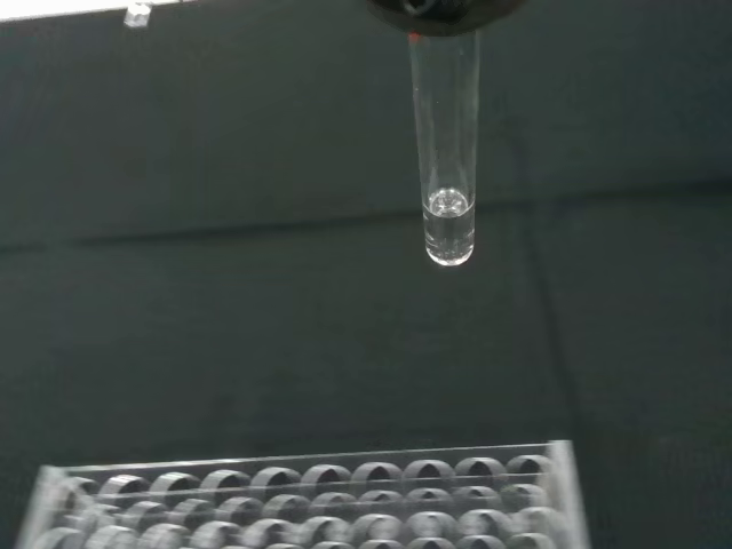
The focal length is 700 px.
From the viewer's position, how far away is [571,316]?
0.463 m

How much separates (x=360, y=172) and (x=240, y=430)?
0.236 m

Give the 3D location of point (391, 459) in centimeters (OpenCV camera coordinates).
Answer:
(1.1, 9.0, 34.2)

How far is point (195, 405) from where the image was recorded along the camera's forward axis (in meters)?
0.444

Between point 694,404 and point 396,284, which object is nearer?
point 694,404

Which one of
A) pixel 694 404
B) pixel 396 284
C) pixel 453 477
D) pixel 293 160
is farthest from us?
pixel 293 160

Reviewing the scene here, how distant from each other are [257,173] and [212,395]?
0.206 meters

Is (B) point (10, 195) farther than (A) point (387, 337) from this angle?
Yes

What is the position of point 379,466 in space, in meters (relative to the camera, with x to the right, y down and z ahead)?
(0.005, 0.094, 0.345)

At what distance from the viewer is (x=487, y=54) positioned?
2.133 feet

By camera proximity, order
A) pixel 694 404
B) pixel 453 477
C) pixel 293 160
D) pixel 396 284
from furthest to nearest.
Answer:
pixel 293 160 > pixel 396 284 > pixel 694 404 > pixel 453 477

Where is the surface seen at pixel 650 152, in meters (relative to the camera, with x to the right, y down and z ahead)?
(0.220, -0.096, 0.551)

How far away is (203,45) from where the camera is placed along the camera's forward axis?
2.294 feet

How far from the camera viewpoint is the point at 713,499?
1.256ft

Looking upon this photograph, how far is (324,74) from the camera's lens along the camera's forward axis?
0.652 meters

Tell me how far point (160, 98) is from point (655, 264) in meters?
0.451

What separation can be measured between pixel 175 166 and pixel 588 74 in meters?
0.366

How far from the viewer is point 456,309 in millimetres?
474

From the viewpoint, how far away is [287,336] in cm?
47.1

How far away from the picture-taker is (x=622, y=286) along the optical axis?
0.475 metres

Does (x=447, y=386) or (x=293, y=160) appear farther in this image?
(x=293, y=160)

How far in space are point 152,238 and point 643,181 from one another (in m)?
0.376

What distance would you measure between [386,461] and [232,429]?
0.128 m
